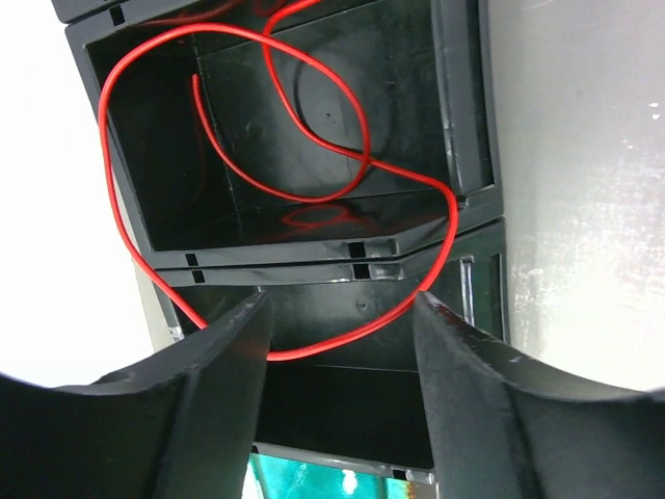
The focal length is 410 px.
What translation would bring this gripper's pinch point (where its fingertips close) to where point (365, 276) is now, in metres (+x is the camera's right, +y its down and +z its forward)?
(0.011, -0.008, 0.022)

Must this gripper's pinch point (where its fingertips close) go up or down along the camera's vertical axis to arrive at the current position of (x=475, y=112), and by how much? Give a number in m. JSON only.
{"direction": "up", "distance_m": 0.077}

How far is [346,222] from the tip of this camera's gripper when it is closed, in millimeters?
55

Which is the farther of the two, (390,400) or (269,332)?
(390,400)

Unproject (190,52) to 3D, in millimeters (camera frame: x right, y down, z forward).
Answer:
(-89, -119, 243)

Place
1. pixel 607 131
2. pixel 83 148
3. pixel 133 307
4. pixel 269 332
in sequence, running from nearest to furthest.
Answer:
pixel 269 332, pixel 607 131, pixel 83 148, pixel 133 307

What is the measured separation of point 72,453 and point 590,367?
255mm

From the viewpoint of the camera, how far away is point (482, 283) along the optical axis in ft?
0.63

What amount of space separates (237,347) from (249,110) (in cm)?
18.5

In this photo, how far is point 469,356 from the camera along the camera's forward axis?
8.7 cm

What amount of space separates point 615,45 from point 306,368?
0.26 meters

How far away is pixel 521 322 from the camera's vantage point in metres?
0.23

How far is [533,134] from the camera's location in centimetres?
19.8

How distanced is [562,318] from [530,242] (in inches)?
1.90

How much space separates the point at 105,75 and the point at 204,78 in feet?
0.23

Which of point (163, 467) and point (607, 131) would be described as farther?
point (607, 131)

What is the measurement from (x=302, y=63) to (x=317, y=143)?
0.04 m

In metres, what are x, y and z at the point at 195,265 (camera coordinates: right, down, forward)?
(-0.072, 0.008, 0.205)

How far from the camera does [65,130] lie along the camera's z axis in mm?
336

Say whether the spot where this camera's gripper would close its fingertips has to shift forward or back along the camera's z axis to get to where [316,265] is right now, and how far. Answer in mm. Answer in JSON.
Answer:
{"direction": "forward", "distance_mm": 29}

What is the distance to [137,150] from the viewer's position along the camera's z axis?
20.8cm

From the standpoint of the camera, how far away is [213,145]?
10.06 inches

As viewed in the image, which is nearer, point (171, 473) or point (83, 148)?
point (171, 473)

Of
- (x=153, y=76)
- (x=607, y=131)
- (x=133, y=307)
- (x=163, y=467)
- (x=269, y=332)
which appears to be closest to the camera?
(x=163, y=467)

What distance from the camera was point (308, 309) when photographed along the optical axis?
0.938 ft

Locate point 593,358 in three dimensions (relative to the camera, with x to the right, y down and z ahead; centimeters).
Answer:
(14.4, 6.1, 22.5)

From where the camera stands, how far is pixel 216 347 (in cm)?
9.2
